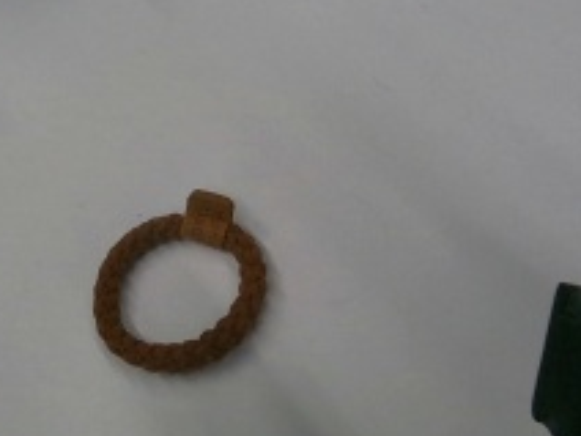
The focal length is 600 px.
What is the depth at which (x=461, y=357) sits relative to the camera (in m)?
0.163

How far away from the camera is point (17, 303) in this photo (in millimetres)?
182

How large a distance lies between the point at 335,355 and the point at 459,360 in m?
0.031

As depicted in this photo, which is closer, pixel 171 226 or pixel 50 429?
pixel 50 429

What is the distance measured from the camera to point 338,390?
162mm

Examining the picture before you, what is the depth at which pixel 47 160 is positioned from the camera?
0.684 ft

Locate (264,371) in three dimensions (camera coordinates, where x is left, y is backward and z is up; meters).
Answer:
(0.008, -0.165, -0.043)

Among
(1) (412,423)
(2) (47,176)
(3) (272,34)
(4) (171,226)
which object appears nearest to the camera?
(1) (412,423)

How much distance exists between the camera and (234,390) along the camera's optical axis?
163 mm

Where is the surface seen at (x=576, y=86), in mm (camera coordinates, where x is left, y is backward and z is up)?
(-85, -201, 40)

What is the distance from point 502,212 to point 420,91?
49 millimetres

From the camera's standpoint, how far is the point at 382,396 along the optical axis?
0.160 meters

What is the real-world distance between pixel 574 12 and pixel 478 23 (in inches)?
1.13

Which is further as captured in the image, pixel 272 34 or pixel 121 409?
pixel 272 34

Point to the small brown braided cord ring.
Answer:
[179,281]

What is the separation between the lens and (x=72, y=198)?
19.9cm

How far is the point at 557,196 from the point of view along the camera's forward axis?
0.184 metres

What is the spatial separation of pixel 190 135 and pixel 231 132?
0.015 meters
